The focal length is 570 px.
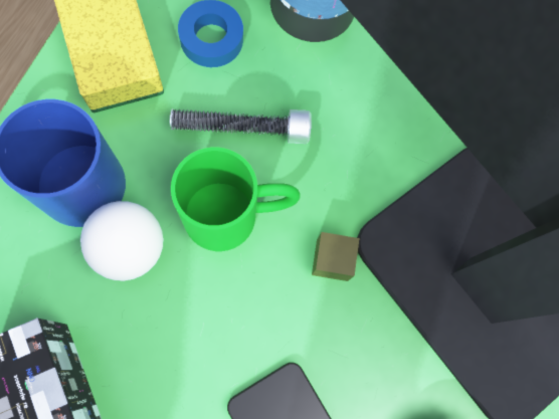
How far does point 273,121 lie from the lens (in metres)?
0.522

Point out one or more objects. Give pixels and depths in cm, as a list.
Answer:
- ball [122,240]: 44.1 cm
- sponge [108,43]: 51.2 cm

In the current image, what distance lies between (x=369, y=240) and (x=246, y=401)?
17.5 cm

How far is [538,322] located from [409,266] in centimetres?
12.3

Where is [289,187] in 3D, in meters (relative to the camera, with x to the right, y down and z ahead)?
(0.007, -0.018, 0.452)

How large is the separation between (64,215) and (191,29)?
0.213 m

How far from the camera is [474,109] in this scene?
0.378 m

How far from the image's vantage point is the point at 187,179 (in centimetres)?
46.9

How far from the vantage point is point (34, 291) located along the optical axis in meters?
0.490

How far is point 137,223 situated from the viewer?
17.71 inches

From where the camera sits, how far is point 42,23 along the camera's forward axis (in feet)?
4.645

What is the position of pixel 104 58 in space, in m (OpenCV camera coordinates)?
(-0.156, -0.134, 0.508)

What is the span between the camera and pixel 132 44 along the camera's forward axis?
0.513m

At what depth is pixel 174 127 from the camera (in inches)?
20.58
